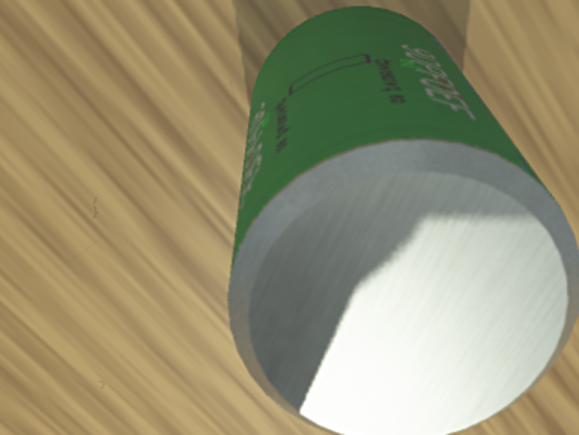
From the can at <391, 238>, how far is point <190, 137>?
5.3 inches
Is the can at <391, 238> more in the foreground than point <14, 369>?
yes
From where this photo was taken, how far away is point <295, 408>?
5.9 inches
